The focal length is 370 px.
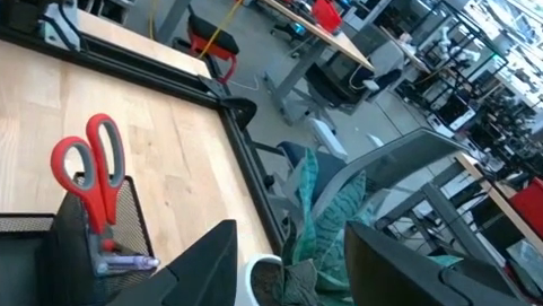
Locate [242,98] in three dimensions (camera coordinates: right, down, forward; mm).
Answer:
(-61, -110, 751)

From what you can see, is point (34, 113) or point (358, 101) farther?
point (358, 101)

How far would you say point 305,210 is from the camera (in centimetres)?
34.3

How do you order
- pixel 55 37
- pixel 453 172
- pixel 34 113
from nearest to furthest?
pixel 34 113
pixel 55 37
pixel 453 172

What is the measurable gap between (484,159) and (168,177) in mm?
2844

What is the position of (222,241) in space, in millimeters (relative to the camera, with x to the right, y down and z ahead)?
(-12, 21, 86)

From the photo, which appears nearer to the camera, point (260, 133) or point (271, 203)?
point (271, 203)

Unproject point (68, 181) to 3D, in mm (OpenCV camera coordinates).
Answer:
(-155, 22, 268)

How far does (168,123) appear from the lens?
0.613m

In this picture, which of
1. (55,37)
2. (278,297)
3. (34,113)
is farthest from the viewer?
(55,37)

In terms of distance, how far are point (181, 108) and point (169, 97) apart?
0.099ft

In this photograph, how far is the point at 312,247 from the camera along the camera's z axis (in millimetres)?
374

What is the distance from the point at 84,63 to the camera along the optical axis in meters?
0.567

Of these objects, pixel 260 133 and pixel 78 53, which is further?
pixel 260 133

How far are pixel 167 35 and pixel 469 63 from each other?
162.13 inches

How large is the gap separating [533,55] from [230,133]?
5131 mm

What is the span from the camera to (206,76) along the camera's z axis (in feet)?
2.630

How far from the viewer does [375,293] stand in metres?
0.083

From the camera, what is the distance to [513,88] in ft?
15.280

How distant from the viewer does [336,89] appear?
3.106 m

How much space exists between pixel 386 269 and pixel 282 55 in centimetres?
427.8

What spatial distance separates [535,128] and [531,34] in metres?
1.134

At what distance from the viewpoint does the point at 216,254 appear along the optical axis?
0.078 meters
